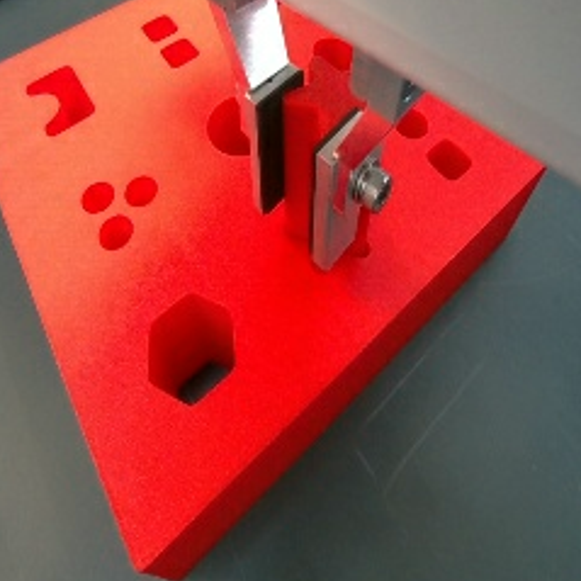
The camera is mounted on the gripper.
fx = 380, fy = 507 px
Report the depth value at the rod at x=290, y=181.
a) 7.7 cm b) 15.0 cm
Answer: b
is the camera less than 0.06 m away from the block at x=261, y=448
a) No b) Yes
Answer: a
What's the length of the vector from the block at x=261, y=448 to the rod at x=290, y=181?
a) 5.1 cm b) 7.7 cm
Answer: b
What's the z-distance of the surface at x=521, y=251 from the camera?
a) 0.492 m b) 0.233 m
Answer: b
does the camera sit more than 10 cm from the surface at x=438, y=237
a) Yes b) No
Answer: a
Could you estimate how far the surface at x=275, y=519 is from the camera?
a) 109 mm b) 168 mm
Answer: b
